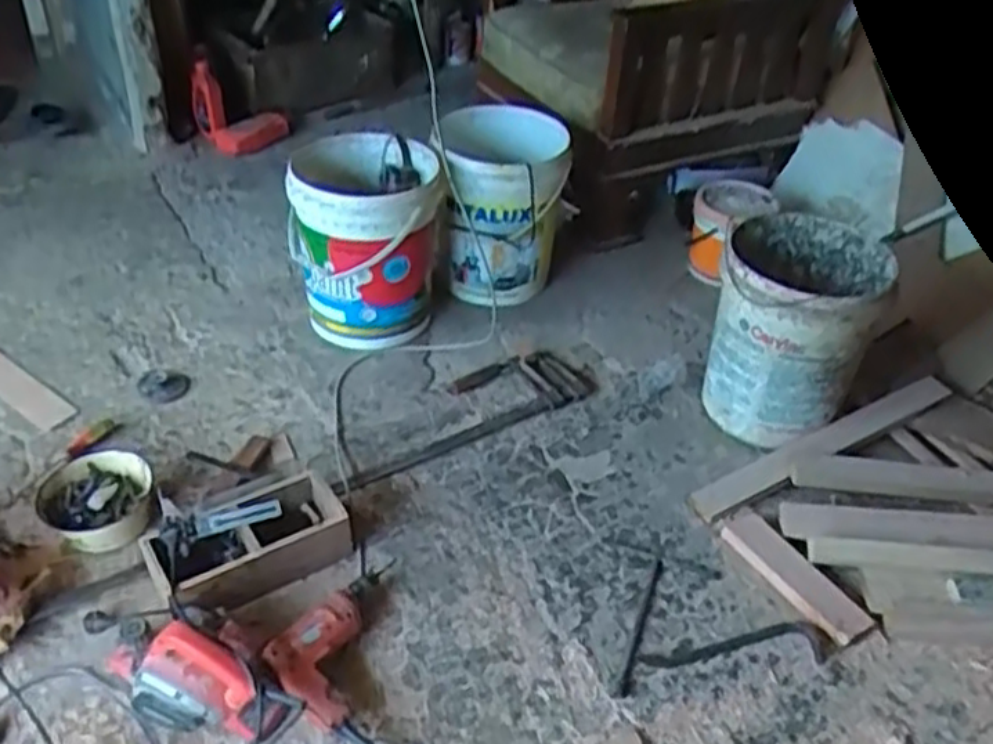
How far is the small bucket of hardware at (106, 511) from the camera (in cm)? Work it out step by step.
Endpoints: (34, 501), (153, 501)
Actual size ≈ 20.5 cm
Apparent size = 153 - 34 = 119 px
Focal length ≈ 910 px
Depth = focal length * actual size / apparent size = 910 * 20.5 / 119 = 156.8 cm
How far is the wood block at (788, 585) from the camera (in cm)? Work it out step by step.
Endpoints: (728, 518), (859, 637)
Actual size ≈ 29.7 cm
Apparent size = sqrt((859 - 728)^2 + (637 - 518)^2) = 177 px
Depth = focal length * actual size / apparent size = 910 * 29.7 / 177 = 152.7 cm
